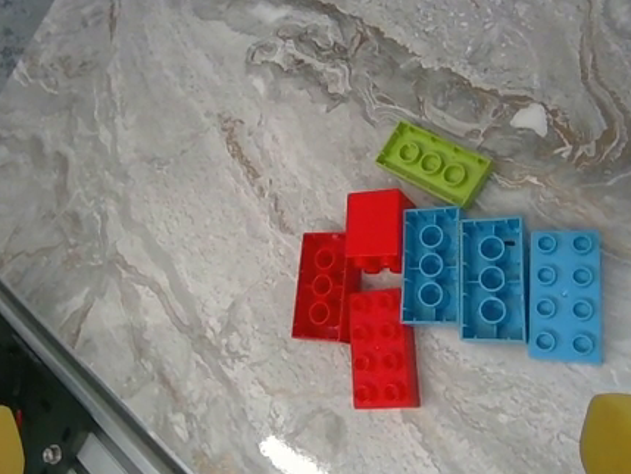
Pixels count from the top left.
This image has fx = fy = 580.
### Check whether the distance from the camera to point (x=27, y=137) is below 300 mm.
No

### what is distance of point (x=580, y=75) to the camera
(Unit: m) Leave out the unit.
0.324

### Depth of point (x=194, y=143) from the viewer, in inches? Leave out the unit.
17.6

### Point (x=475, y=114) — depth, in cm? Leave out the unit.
34.7

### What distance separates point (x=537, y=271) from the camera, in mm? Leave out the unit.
287

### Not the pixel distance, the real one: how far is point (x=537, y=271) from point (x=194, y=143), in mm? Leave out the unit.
275

